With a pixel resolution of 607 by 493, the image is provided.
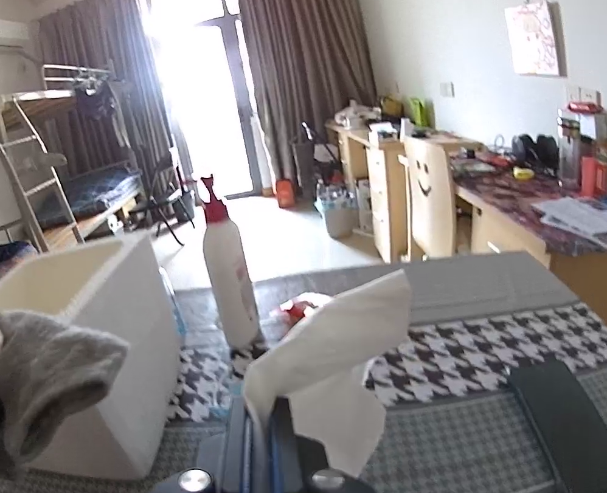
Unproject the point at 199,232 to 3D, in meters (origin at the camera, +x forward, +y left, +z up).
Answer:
(3.194, 0.902, 0.136)

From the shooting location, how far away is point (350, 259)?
2376mm

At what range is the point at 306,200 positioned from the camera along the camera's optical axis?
362.4 centimetres

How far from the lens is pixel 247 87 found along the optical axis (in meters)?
3.60

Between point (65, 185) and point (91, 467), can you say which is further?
point (65, 185)

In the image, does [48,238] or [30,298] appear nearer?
[30,298]

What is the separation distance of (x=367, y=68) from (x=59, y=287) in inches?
147.46

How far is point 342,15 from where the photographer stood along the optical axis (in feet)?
10.65

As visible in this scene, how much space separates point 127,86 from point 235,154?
4.487ft

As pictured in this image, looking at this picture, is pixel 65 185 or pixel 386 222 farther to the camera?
pixel 65 185

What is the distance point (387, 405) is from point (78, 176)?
4.20 metres

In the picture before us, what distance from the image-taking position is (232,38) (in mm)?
3395

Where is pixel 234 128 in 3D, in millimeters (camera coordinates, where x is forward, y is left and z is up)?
(3748, 688, 1258)

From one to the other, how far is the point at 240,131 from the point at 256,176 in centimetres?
52.2

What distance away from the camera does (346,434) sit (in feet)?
0.42

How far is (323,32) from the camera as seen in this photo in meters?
3.32

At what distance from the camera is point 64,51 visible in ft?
10.04
